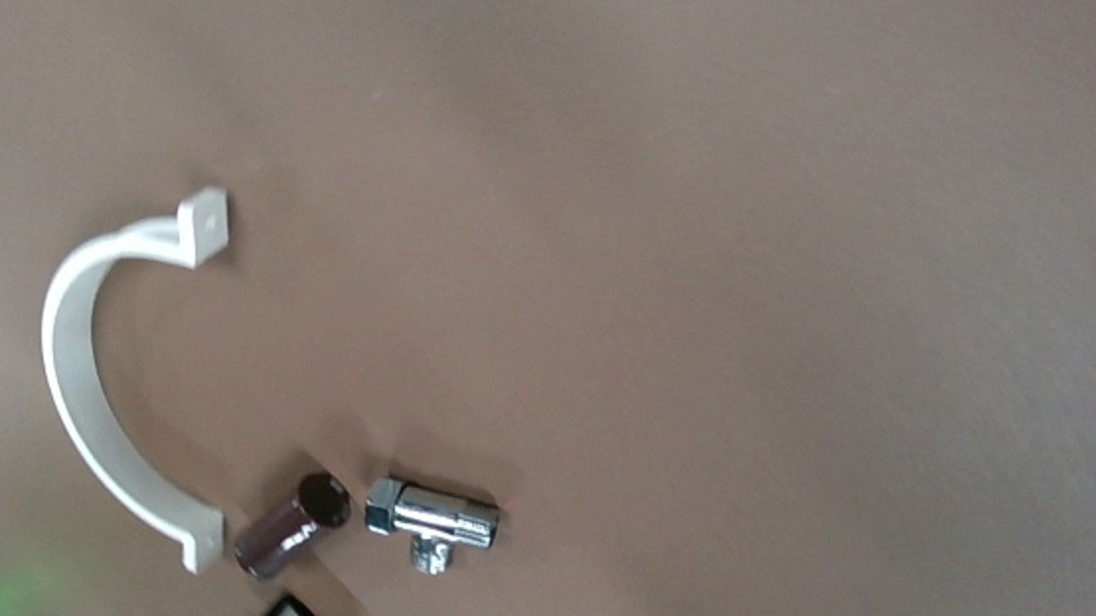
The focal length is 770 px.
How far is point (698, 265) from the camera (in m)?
0.271
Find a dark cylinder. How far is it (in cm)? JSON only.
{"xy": [289, 522], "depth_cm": 36.1}
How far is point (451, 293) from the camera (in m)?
0.308
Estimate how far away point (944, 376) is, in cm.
25.9
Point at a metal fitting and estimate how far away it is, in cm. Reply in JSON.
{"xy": [433, 516], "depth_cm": 33.9}
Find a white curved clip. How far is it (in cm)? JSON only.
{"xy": [99, 393], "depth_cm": 40.0}
